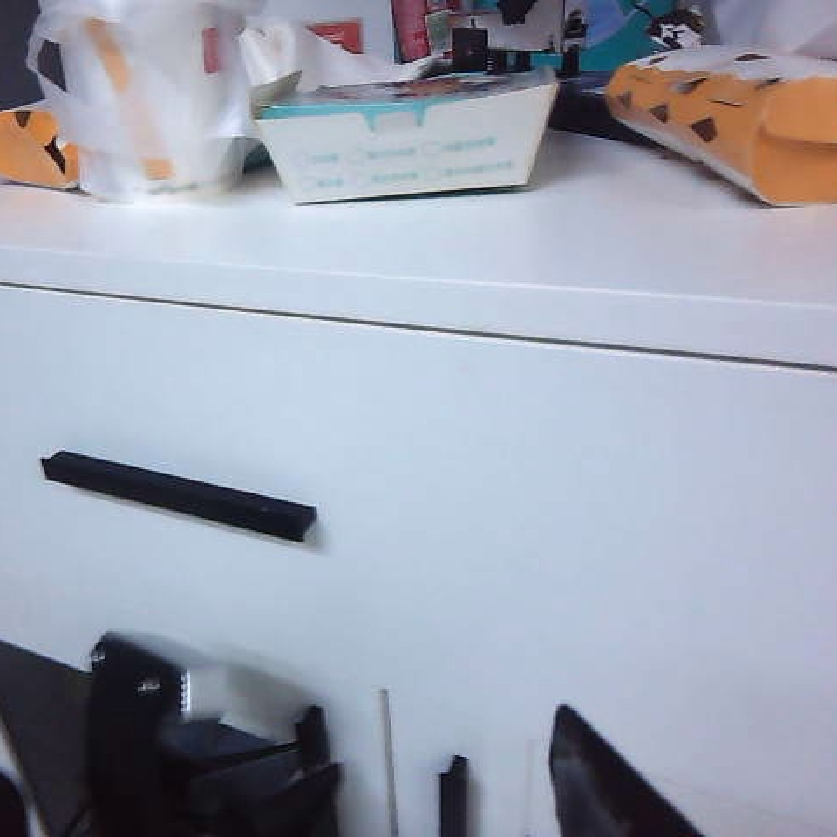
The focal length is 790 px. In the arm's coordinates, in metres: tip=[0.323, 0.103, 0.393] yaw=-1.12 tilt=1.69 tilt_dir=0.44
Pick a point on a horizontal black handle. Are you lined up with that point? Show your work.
Horizontal black handle: pixel (182, 497)
Spot straight below the gripper: (249, 806)
Offset right in the picture ≈ -0.061 m
Offset up in the picture ≈ 0.238 m
Picture right, in the arm's axes = (cos(yaw), sin(yaw)) = (cos(-1.12), sin(-1.12)) = (0.436, -0.900)
Picture up, in the arm's axes = (-sin(yaw), cos(yaw)) = (0.900, 0.436)
Move = offset right · picture right + offset up · picture up = -0.061 · (0.436, -0.900) + 0.238 · (0.900, 0.436) = (0.188, 0.159) m
Target = tip + move = (0.323, 0.103) + (0.188, 0.159) = (0.511, 0.262) m
Length of the move = √(0.188² + 0.159²) = 0.246 m
Lined up (within 0.02 m)? 0.246 ≥ 0.02, so no
